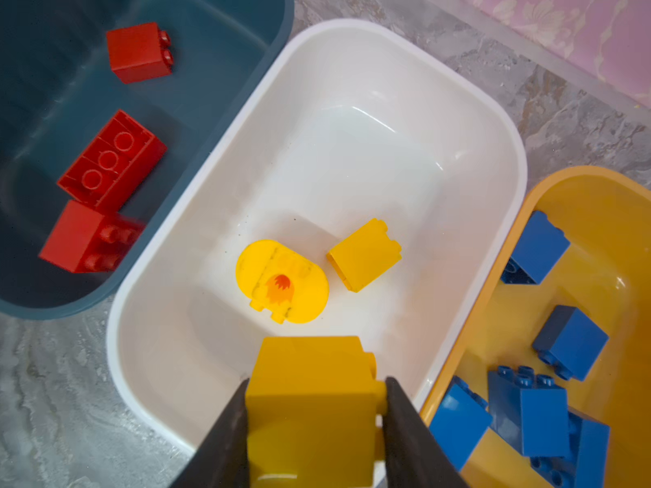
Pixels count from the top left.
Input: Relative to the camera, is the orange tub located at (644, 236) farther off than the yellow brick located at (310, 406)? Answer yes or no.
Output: Yes.
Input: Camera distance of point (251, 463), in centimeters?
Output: 8.1 cm.
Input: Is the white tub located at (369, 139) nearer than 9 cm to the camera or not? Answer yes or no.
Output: No.
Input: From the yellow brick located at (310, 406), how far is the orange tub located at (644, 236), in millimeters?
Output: 246 mm.
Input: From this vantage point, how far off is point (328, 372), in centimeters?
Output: 9.0 cm.
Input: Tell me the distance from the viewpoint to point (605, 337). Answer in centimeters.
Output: 20.6 cm.
